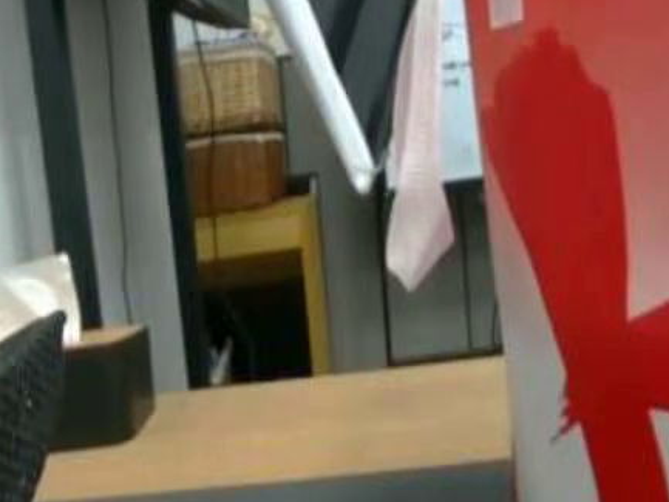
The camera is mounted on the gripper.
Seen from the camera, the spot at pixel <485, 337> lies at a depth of 287 cm.
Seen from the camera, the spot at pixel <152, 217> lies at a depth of 130 cm.
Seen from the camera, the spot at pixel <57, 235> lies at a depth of 98 cm.
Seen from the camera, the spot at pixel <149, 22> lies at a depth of 131 cm.
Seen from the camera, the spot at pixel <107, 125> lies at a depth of 112 cm.
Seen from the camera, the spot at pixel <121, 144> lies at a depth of 117 cm.
